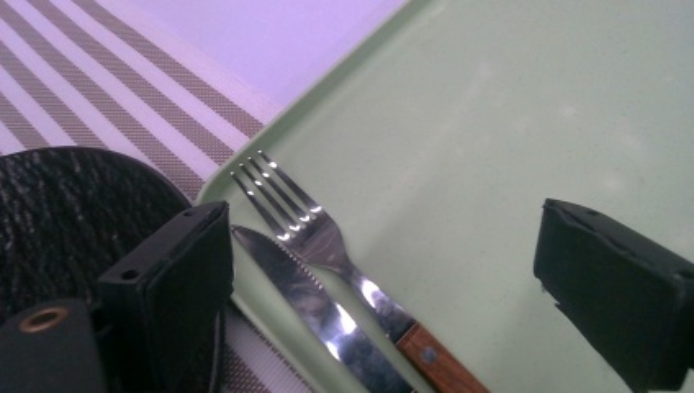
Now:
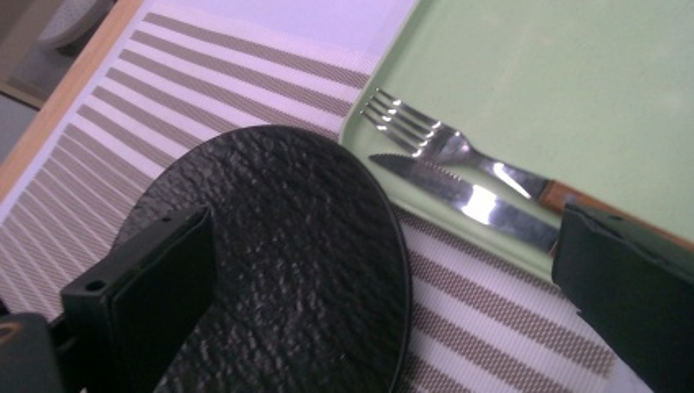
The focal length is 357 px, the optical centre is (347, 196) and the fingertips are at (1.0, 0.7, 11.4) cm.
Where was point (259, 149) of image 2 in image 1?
[99, 180]
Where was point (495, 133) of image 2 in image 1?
[376, 241]
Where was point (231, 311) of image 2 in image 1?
out of view
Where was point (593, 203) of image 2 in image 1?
[452, 366]
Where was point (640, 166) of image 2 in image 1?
[515, 328]
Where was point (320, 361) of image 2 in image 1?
out of view
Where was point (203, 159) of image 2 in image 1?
[23, 171]
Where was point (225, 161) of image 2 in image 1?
[51, 181]
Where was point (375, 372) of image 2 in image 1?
out of view
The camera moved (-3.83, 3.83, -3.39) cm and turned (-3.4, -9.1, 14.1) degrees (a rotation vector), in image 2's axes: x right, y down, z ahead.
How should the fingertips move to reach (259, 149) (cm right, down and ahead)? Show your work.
In image 1: (99, 180)
Lens distortion: small
Corrected for the turn = (99, 180) rotated by (3.4, 9.1, -14.1) degrees = (176, 210)
Disparity in x = 176 − 259 = -83 px
Pixels from centre = 176 − 347 = -171 px
Depth = (focal length × move right − pixels from centre × move ahead) ÷ disparity = (357 × (-3.83) − (-171) × (-3.39)) ÷ (-83) = (-1367.31 − 579.69) ÷ (-83) = -1947 ÷ (-83) = 23.5 cm
Right of the camera = (x − centre x) × depth ÷ focal length = (259 − 347) × 23.5 ÷ 357 = -5.8 cm
Down from the camera = (y − centre y) × depth ÷ focal length = (149 − 196) × 23.5 ÷ 357 = -3.1 cm
Offset = (right, down, depth) − fingertips = (-5.8, -3.1, 23.5) − (1.0, 0.7, 11.4) = (-6.8, -3.8, 12.1) cm
If I closed now, would that point be between the fingertips? no
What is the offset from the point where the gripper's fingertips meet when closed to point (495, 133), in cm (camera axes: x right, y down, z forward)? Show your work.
In image 1: (376, 241)
Lens distortion: small
Corrected for the turn = (376, 241) rotated by (3.4, 9.1, -14.1) degrees = (441, 205)
Disparity in y = 205 − 133 = 72 px
Pixels from centre = 205 − 196 = 9 px
Depth = (focal length × move down − pixels from centre × move ahead) ÷ disparity = (357 × 3.83 − 9 × (-3.39)) ÷ 72 = (1367.31 − (-30.51)) ÷ 72 = 1397.82 ÷ 72 = 19.4 cm
Right of the camera = (x − centre x) × depth ÷ focal length = (495 − 347) × 19.4 ÷ 357 = 8.0 cm
Down from the camera = (y − centre y) × depth ÷ focal length = (133 − 196) × 19.4 ÷ 357 = -3.4 cm
Offset = (right, down, depth) − fingertips = (8.0, -3.4, 19.4) − (1.0, 0.7, 11.4) = (7.0, -4.1, 8.0) cm
If I closed now, would that point be between the fingertips? no
